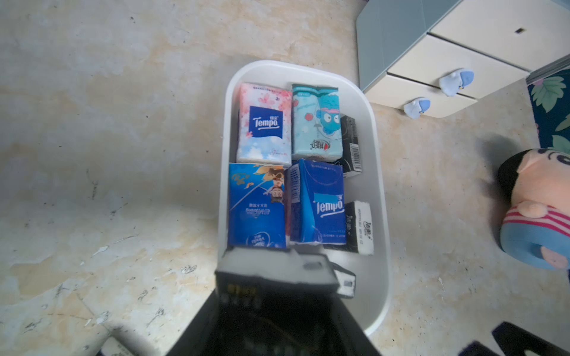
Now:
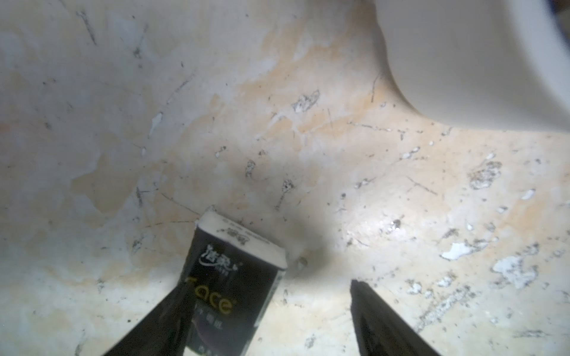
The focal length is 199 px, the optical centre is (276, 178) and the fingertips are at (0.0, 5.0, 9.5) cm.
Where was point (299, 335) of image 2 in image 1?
out of view
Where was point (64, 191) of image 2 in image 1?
[4, 270]
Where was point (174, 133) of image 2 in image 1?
[108, 260]
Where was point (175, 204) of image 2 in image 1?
[81, 303]
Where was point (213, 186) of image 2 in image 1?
[114, 299]
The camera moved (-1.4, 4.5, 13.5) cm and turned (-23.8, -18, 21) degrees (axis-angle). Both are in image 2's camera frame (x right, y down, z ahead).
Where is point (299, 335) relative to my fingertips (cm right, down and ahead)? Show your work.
Match in image 1: out of view, so can't triangulate
Estimated depth ≈ 12.2 cm
Right of the camera ≈ 1.4 cm
Down from the camera ≈ 9.0 cm
From the fingertips = (right, down, depth) − fingertips = (1.4, 9.0, 12.2) − (0.0, 5.0, 9.5) = (1.4, 4.0, 2.7) cm
Between the fingers? no
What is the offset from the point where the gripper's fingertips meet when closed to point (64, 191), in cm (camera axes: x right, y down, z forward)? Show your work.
Match in image 1: (4, 270)
Lens distortion: small
Without the rotation = (4, 270) rotated by (23.8, 18, -21) degrees = (171, 221)
Parallax in x = 171 − 64 = 107 px
Pixels from centre = 171 − 276 = -105 px
Depth = (focal length × move right − pixels from centre × move ahead) / parallax = (199 × (-1.4) − (-105) × 13.5) / 107 = (-278.6 − (-1417.5)) / 107 = 1138.9 / 107 = 10.6 cm
Right of the camera = (x − centre x) × depth / focal length = (64 − 276) × 10.6 / 199 = -11.3 cm
Down from the camera = (y − centre y) × depth / focal length = (191 − 178) × 10.6 / 199 = 0.7 cm
From the fingertips = (right, down, depth) − fingertips = (-11.3, 0.7, 10.6) − (0.0, 5.0, 9.5) = (-11.3, -4.3, 1.1) cm
Between the fingers? no
